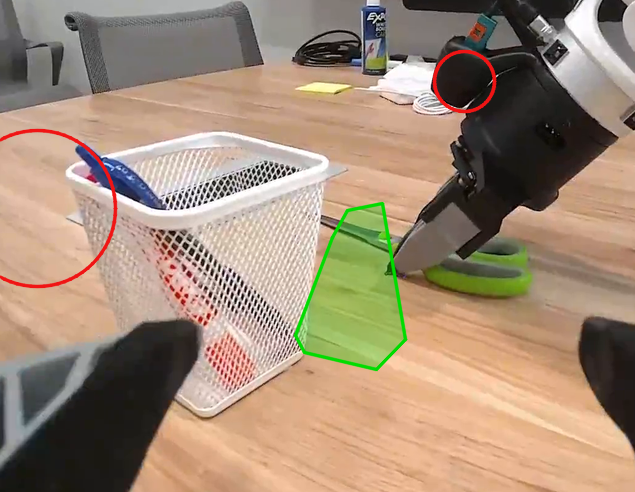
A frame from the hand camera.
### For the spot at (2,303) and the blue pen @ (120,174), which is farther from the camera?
It would be the spot at (2,303).

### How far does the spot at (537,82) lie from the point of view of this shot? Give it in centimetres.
The spot at (537,82) sits about 32.4 cm away.

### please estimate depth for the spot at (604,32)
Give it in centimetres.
29.6 cm or so.

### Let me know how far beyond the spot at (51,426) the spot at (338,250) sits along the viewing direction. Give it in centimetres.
My estimate is 37.3 cm.

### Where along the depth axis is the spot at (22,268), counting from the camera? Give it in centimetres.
About 43.7 cm from the camera.

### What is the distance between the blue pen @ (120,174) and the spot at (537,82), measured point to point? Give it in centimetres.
Straight line: 22.9 cm.

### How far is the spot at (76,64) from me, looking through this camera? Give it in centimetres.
Maybe 230.3 cm.

